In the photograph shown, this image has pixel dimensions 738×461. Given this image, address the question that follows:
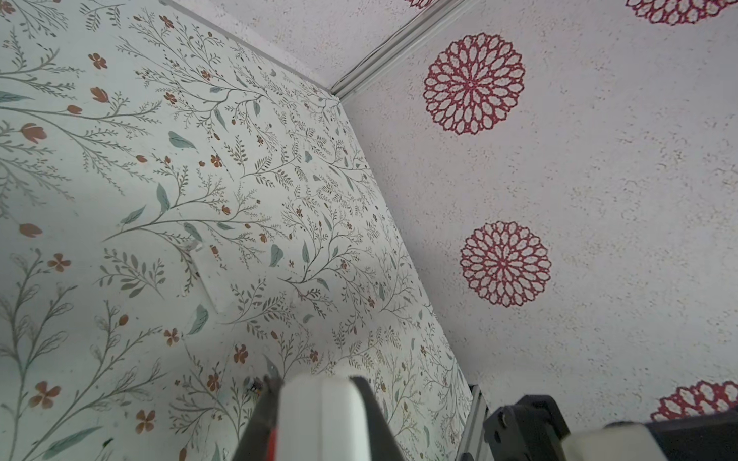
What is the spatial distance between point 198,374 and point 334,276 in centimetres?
24.5

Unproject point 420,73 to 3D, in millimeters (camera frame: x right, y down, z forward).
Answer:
(118, -357, 815)

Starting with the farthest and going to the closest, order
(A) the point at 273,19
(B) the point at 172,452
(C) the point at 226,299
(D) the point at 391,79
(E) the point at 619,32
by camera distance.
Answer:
(D) the point at 391,79, (E) the point at 619,32, (A) the point at 273,19, (C) the point at 226,299, (B) the point at 172,452

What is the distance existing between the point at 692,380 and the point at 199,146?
0.878 metres

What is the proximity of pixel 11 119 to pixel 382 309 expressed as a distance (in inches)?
19.76

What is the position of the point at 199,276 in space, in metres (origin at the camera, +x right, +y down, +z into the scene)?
(-0.156, 0.039, 0.294)

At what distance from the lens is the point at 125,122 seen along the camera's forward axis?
0.931 ft

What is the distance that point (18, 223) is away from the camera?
0.621 ft

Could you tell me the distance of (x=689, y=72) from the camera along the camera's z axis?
0.654 metres

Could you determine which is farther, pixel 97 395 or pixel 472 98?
pixel 472 98

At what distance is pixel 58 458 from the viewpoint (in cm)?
17.4

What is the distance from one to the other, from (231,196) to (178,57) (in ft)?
0.610

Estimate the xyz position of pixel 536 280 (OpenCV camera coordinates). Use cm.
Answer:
(33.8, 9.3, 76.7)

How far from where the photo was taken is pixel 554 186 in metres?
0.741

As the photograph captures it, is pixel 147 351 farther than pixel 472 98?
No

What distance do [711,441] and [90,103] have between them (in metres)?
0.403

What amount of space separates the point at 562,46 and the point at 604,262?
1.325ft

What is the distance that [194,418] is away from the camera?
248 mm

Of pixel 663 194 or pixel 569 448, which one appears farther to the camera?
pixel 663 194

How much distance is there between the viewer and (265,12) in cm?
55.7

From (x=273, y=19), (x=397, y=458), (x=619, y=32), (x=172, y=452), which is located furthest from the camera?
(x=619, y=32)

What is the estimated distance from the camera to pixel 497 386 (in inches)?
31.94

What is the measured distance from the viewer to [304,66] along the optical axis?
732 mm
